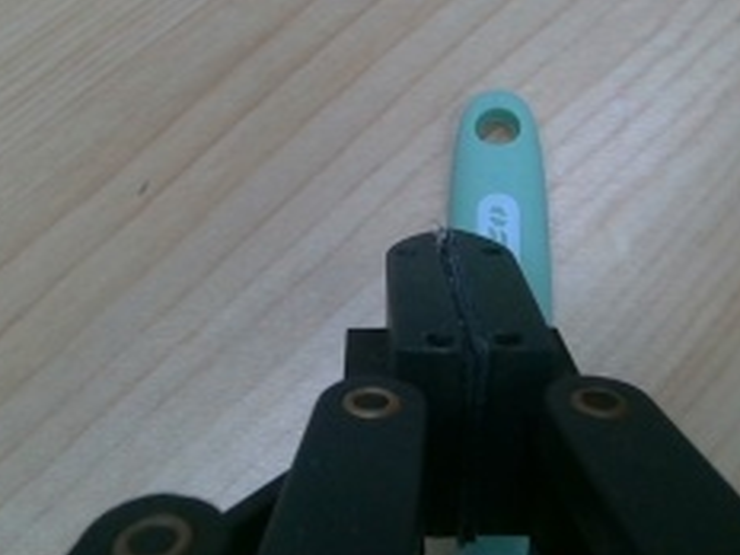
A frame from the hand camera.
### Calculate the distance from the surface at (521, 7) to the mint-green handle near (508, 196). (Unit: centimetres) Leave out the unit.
5.7

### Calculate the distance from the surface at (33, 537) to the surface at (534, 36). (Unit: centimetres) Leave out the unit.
13.1

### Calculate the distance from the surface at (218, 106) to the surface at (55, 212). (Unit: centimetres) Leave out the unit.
3.9

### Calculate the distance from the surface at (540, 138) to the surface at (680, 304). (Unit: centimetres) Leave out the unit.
3.9

